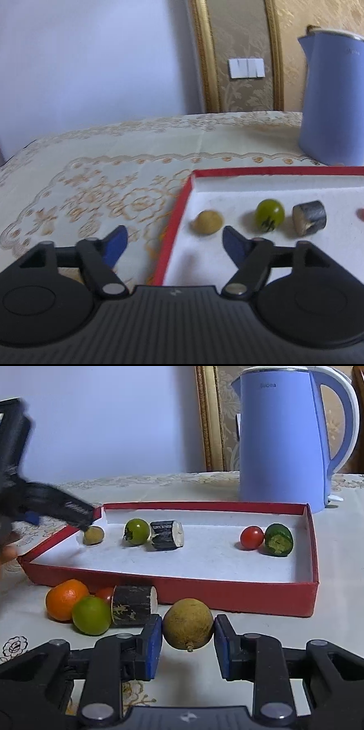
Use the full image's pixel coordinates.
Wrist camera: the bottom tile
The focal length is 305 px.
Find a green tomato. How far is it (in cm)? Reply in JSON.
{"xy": [137, 531], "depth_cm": 38.6}
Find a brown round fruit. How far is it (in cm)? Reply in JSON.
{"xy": [187, 624], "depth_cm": 13.2}
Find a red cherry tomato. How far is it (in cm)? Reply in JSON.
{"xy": [250, 537], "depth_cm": 34.0}
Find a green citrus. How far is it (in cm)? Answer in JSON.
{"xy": [91, 614], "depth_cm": 23.5}
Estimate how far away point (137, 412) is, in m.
1.113
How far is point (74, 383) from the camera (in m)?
1.068
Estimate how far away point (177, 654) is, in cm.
21.4
